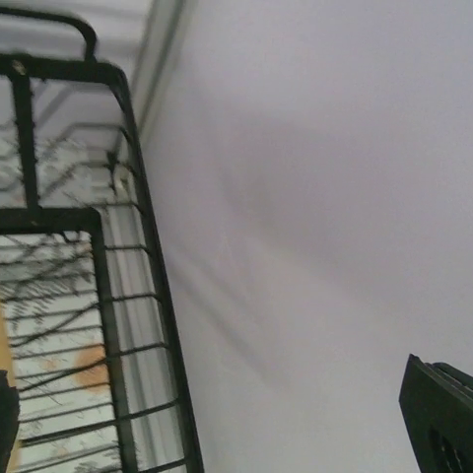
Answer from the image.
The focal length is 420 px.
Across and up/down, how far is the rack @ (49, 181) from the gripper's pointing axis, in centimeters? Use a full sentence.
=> It's 19.1 centimeters to the left and 7.1 centimeters down in the gripper's frame.
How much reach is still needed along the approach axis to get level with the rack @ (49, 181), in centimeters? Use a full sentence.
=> The approach depth from the fingertips to the rack @ (49, 181) is about 37.7 centimeters.
